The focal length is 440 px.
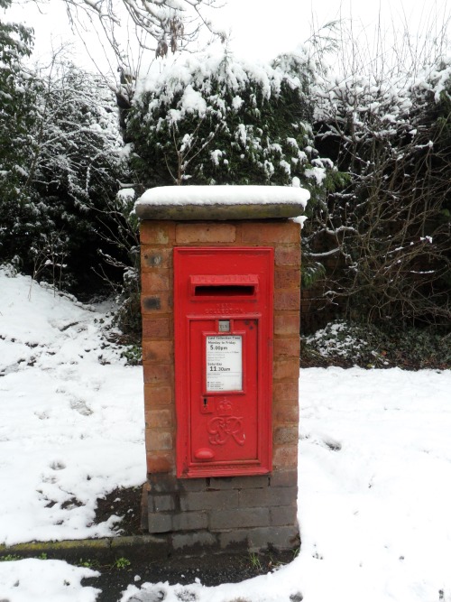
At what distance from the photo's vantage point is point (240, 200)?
207cm

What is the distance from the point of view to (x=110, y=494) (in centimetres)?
277

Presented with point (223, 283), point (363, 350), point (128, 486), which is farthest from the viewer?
point (363, 350)

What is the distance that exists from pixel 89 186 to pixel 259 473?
704 cm

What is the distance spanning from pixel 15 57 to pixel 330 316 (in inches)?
229

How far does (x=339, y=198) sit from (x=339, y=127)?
91cm

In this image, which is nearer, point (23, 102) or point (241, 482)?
point (241, 482)

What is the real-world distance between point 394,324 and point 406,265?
0.82 meters

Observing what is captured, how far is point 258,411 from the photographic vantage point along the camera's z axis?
2197 millimetres

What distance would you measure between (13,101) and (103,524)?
19.3ft

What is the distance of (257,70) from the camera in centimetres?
469

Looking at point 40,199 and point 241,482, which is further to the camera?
point 40,199

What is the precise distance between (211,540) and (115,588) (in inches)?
20.1

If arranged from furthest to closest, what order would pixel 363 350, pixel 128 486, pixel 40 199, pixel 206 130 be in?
pixel 40 199 > pixel 363 350 > pixel 206 130 > pixel 128 486

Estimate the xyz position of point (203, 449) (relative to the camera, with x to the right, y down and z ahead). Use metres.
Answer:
(-0.11, 0.74, 2.19)

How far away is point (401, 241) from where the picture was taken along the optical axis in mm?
5715

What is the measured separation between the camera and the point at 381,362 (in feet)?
18.0

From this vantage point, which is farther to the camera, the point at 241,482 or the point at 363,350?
the point at 363,350

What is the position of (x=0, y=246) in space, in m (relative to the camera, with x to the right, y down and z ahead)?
(-3.86, -0.93, 7.58)

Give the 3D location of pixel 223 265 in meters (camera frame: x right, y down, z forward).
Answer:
(-0.01, -0.17, 2.11)

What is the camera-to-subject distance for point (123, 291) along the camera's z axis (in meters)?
6.12

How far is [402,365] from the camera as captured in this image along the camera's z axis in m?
5.41

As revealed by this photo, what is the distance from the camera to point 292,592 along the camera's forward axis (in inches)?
80.5
